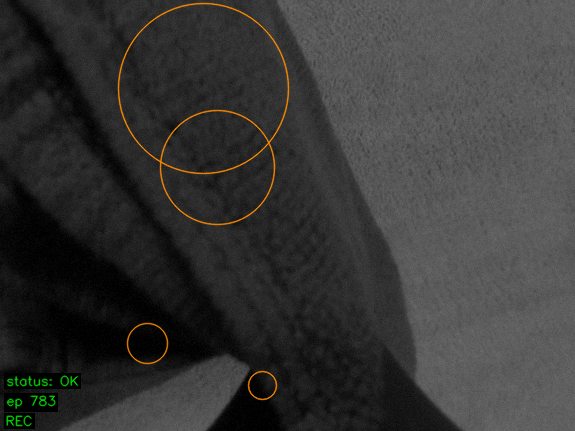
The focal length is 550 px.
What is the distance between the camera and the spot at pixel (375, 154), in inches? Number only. 10.7
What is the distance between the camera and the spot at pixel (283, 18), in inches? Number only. 9.4
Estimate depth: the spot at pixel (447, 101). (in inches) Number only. 11.0
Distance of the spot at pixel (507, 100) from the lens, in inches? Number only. 11.5
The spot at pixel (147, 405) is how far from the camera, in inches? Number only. 10.8
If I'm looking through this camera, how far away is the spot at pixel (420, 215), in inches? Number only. 11.5
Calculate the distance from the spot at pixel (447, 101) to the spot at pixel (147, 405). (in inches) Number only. 8.5
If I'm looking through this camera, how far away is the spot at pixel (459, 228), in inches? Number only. 11.9
